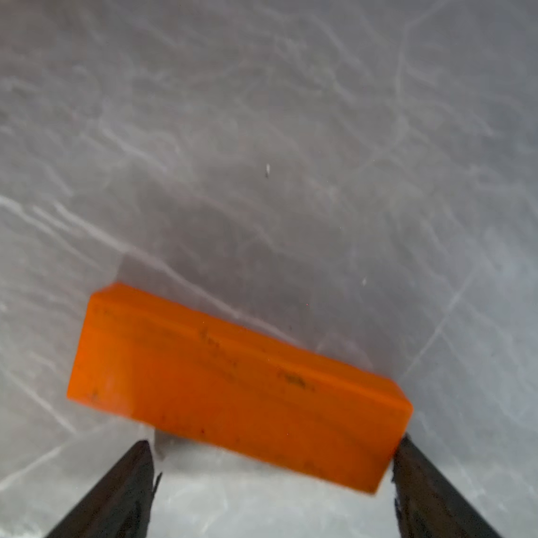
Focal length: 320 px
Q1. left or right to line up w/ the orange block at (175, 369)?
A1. left

